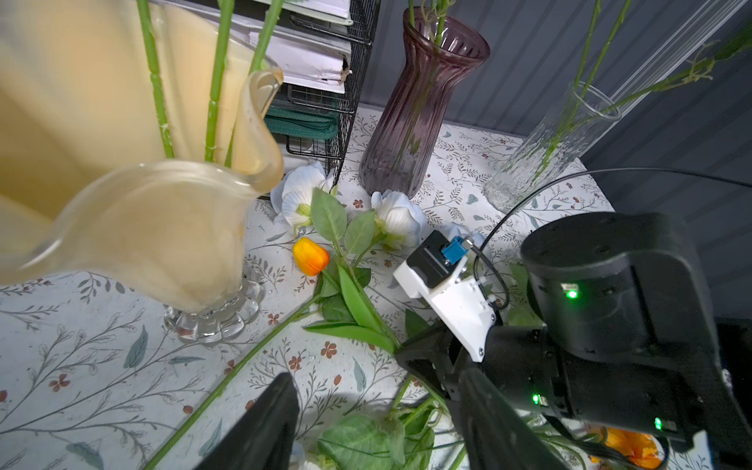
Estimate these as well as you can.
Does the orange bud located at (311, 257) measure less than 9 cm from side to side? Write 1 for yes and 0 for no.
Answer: 1
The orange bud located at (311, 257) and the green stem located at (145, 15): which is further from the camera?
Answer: The orange bud
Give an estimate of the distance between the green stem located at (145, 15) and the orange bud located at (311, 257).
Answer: 8.3 in
